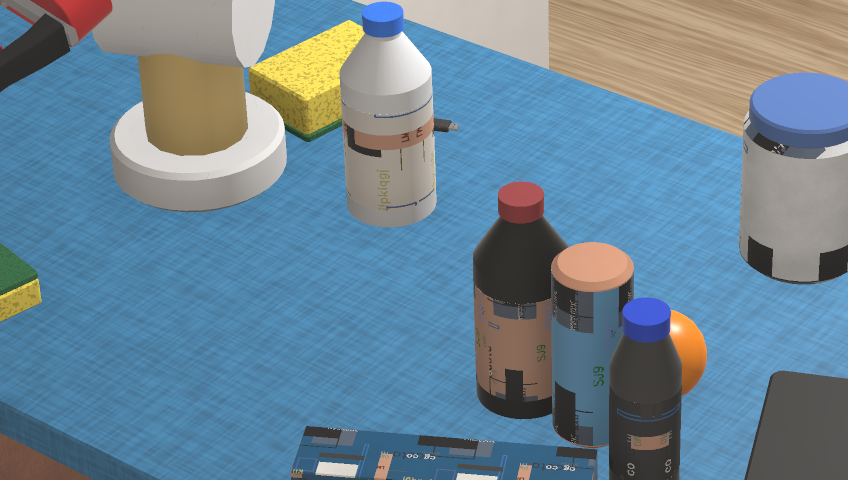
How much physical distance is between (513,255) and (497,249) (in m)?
0.012

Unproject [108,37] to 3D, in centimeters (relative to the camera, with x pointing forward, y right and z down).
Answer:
(196.9, -23.2, -14.9)

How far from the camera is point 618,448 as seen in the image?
170.7 centimetres

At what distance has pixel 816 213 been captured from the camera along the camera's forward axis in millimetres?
1874

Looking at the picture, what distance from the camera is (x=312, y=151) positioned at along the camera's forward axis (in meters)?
2.086

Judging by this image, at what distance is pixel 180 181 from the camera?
200.1 centimetres

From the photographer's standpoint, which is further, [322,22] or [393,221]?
[322,22]

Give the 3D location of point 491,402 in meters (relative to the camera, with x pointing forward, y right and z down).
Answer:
(1.801, 0.045, 0.109)

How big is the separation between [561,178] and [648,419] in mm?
395

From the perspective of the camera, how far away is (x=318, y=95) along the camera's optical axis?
2082mm

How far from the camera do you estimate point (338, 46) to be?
7.018 feet

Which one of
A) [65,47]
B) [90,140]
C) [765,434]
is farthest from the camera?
[90,140]

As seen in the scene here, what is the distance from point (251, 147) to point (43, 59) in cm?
44.6

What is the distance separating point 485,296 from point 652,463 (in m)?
0.157

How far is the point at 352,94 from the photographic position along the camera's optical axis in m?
1.942

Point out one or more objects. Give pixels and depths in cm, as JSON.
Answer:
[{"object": "can", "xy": [586, 337], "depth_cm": 171.4}]

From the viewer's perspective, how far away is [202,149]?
6.621ft

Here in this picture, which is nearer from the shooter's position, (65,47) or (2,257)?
(65,47)
